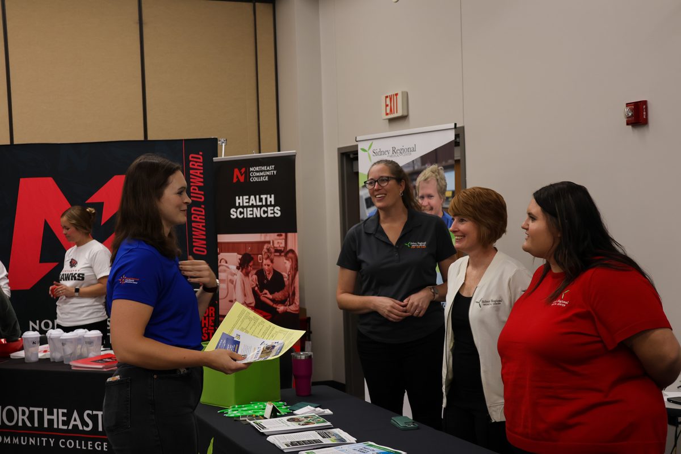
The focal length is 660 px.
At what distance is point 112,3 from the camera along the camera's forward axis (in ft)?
19.4

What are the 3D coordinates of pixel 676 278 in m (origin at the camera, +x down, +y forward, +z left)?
(0.24, 3.05, -1.55)

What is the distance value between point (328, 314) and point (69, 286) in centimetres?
237

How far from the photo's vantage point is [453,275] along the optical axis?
2691mm

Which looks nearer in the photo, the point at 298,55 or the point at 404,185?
the point at 404,185

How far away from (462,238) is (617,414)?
3.47 feet

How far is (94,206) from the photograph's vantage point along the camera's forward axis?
5.23 metres

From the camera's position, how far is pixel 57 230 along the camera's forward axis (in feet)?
17.2

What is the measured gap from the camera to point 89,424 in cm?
321

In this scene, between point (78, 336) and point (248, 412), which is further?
point (78, 336)

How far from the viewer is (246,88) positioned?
6.40 meters

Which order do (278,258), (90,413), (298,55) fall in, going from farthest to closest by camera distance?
(298,55), (278,258), (90,413)

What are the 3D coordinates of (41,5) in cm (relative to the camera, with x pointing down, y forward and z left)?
(-192, 570, 259)

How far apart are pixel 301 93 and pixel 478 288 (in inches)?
155

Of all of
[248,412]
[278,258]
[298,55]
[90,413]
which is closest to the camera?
[248,412]

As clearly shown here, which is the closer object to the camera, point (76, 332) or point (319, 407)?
point (319, 407)

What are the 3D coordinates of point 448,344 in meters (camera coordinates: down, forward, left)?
(0.45, 2.54, -0.41)

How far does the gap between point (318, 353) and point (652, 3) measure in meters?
4.07

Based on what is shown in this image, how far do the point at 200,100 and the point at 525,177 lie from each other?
11.5 feet

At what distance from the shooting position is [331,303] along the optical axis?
602 cm

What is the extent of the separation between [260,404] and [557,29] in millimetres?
2565

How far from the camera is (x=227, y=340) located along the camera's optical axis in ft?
6.90

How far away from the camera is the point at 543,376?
179 cm
